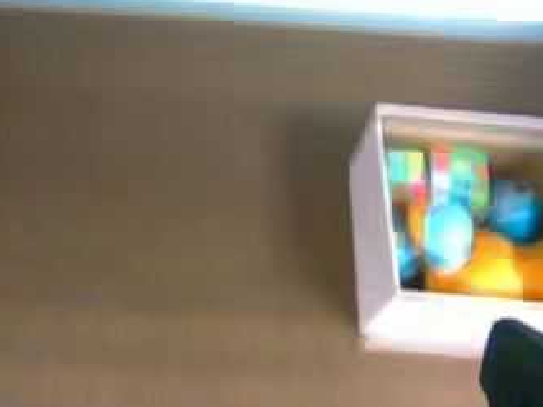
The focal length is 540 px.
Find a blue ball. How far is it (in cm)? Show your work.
Pixel: (517, 210)
Edges: (491, 207), (541, 216)
Size in pixels = √((541 − 491)² + (216 − 207)²) = 51 px
Physical size ≈ 4.7 cm
Distance = focal length × physical size ÷ size in pixels = 540 × 4.7 ÷ 51 = 49.8 cm
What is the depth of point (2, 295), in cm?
48.0
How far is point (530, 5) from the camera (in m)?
0.721
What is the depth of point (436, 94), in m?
0.660
